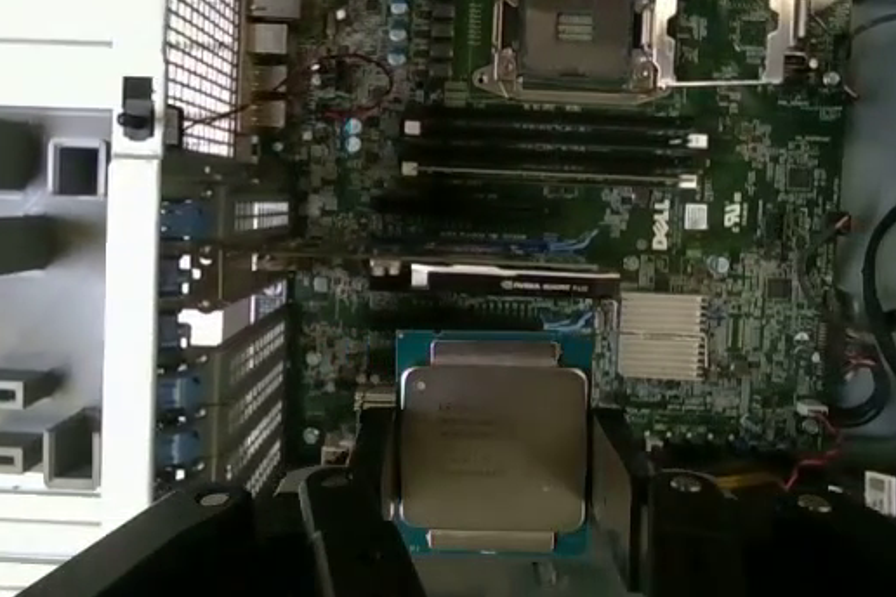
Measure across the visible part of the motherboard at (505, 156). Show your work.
Physical size ≈ 30.4 cm
Endpoints: (257, 156), (839, 156)
Size in pixels = 839 − 257 = 582 px
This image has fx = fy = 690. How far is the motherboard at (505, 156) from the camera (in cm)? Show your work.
Distance from the camera = focal length × physical size / size in pixels = 690 × 30.4 / 582 = 36.0 cm
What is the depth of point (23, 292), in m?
0.384
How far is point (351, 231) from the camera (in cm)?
36.4
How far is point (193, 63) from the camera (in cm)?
27.0
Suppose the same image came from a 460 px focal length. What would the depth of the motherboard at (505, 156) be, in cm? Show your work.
Distance from the camera = focal length × physical size / size in pixels = 460 × 30.4 / 582 = 24.0 cm
